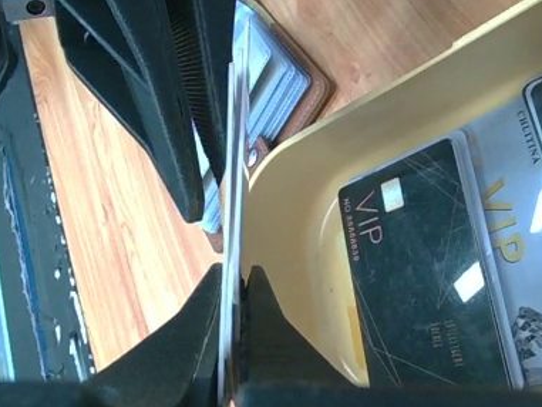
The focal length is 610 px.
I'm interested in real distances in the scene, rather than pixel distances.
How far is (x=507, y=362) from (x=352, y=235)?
0.074 meters

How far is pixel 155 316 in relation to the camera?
35.2cm

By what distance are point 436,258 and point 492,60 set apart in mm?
67

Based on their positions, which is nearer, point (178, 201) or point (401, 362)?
point (178, 201)

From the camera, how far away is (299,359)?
88mm

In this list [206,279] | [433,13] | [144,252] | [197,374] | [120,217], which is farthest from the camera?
[120,217]

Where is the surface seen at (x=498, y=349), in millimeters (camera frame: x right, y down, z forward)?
(69, 44, 186)

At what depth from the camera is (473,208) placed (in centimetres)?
20.0

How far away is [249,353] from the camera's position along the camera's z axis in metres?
0.091

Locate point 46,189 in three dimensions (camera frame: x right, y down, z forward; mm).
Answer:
(-184, -11, 498)

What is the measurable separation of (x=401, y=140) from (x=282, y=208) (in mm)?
54

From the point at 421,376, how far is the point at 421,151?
76mm

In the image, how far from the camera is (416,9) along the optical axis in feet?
0.782

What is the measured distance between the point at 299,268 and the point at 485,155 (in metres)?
0.087

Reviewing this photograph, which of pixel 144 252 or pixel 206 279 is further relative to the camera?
pixel 144 252

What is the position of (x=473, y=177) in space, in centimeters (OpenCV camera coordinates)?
(6.6, -0.9, 20.1)

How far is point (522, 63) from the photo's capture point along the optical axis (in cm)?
18.2

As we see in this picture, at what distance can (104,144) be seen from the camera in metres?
0.427

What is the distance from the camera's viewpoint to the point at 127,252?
0.386m

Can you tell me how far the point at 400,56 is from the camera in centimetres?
24.1

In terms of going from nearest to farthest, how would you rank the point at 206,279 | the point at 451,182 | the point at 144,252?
the point at 206,279
the point at 451,182
the point at 144,252

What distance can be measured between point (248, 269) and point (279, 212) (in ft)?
0.087
